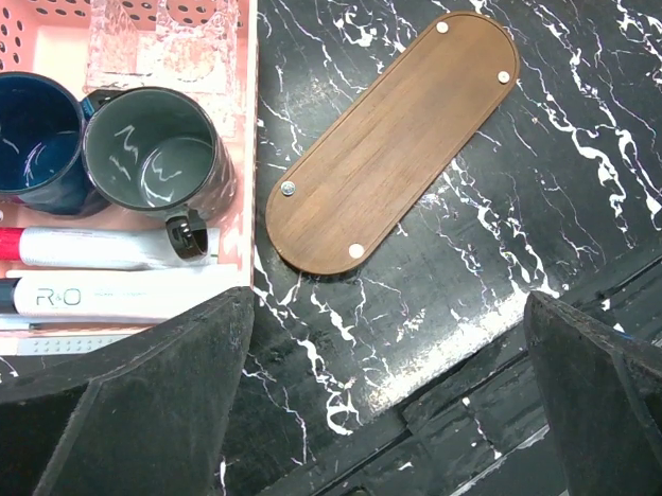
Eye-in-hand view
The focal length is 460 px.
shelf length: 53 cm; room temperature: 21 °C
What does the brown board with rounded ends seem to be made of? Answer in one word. Wood
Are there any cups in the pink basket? Yes, there are.
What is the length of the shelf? The shelf is 53 cm long.
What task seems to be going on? Tidying or sorting household items
What's the range from the camera to the tabletop at (631,125)? 487 millimeters
What width must the gripper clear to close on the flat oval wooden tray at (393,141)? 101 millimeters
